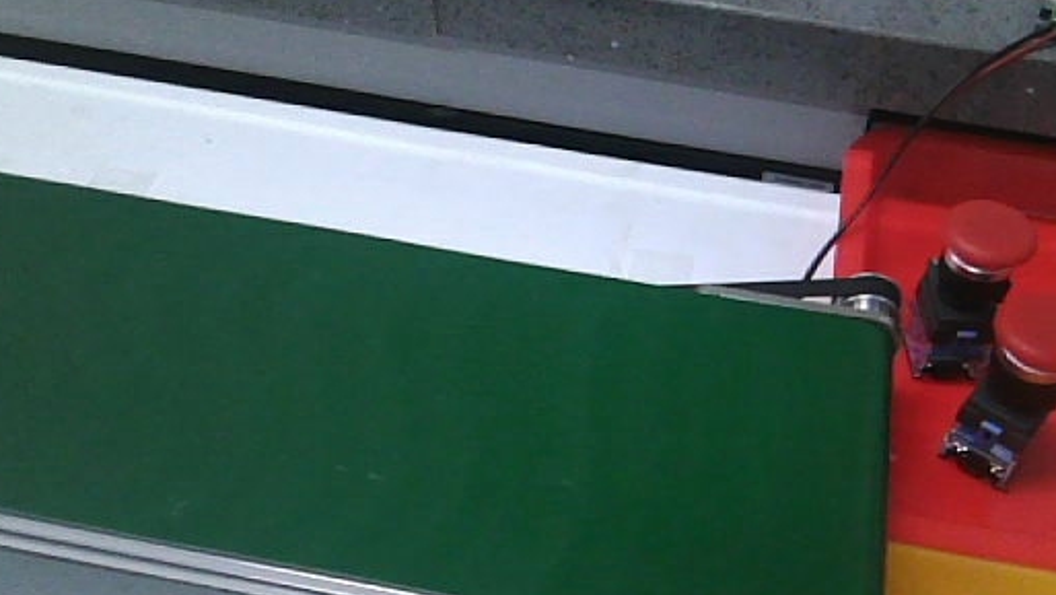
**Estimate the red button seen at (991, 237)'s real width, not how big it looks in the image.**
35 millimeters

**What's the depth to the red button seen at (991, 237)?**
408 millimeters

